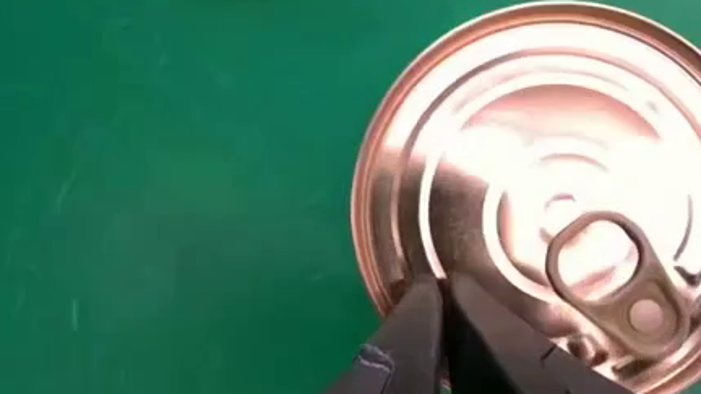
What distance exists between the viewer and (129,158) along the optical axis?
0.165 m

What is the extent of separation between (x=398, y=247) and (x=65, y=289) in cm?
10.4

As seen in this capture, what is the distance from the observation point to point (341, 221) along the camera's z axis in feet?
0.505

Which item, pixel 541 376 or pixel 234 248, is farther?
pixel 234 248

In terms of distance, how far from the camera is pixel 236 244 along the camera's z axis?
6.22 inches

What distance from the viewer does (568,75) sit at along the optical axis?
0.413ft

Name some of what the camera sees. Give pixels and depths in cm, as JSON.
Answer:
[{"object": "gold-lidded tin", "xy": [565, 198], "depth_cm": 12.7}]

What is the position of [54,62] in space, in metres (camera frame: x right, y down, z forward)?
(-0.089, -0.041, 0.170)

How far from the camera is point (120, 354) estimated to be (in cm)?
16.1

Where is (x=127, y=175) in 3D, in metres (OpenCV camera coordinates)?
(-0.066, -0.006, 0.164)

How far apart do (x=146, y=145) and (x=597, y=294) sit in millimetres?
133

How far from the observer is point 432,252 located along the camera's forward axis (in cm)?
12.6

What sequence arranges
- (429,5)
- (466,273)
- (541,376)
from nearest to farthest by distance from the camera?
1. (541,376)
2. (466,273)
3. (429,5)

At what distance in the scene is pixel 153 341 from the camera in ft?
0.524

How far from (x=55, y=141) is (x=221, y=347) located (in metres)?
0.080

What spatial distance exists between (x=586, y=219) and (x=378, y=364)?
0.081 m

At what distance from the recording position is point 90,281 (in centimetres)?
16.4

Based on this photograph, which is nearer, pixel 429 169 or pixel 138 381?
pixel 429 169
